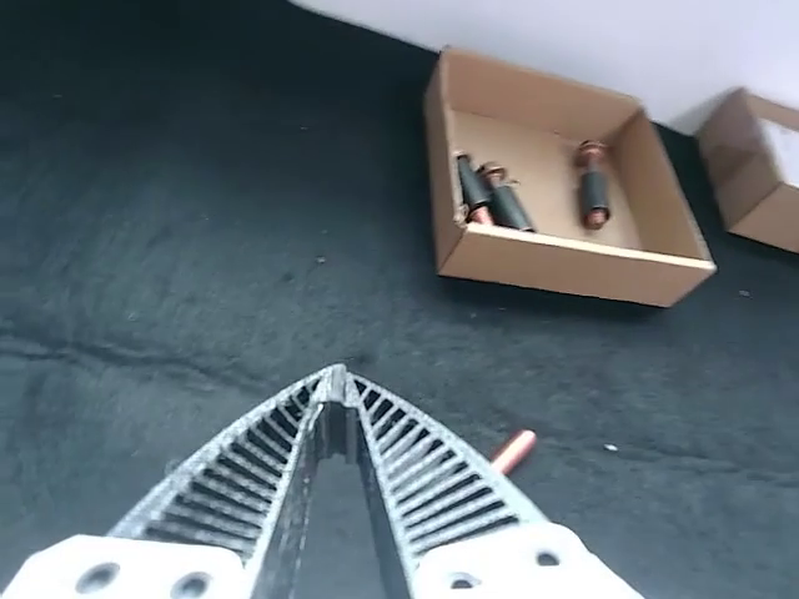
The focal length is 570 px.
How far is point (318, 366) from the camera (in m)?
0.238
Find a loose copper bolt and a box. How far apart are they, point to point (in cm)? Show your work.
Loose copper bolt: at (512, 448), depth ≈ 23.7 cm
Box: at (563, 270), depth ≈ 29.7 cm
Offset across the image ≈ 8.7 cm
Depth offset = 29.7 - 23.7 = 6.0 cm
Straight-line distance = sqrt(offset across the image^2 + depth offset^2) = sqrt(8.7^2 + 6.0^2) = 10.6 cm
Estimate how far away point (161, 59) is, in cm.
31.5
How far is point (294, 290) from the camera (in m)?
0.257
